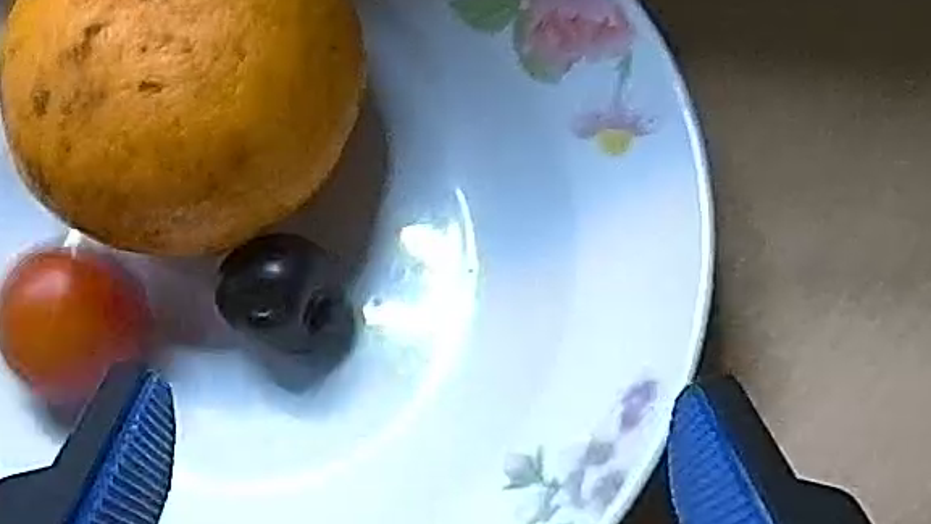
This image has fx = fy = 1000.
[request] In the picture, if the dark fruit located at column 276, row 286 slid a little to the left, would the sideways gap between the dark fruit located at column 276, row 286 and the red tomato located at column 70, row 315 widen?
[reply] No.
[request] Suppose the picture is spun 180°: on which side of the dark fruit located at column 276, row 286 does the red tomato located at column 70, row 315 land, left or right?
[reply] Right.
